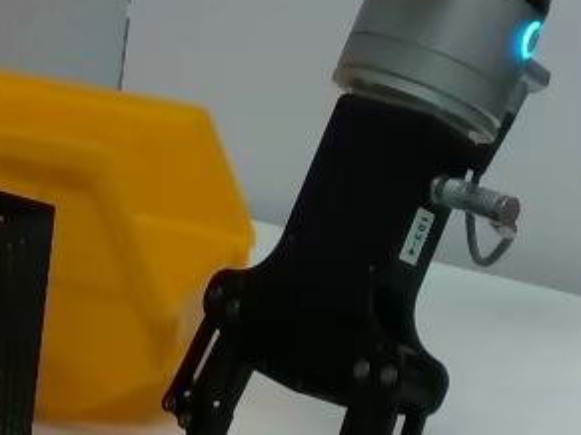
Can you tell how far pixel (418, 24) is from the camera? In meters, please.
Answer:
0.370 meters
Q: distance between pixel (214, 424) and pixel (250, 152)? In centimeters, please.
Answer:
52.3 centimeters
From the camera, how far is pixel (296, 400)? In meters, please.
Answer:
0.573 meters
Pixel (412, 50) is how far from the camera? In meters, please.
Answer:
0.369 meters
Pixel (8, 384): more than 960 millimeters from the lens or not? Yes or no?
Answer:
No
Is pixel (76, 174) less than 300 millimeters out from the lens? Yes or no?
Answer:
No
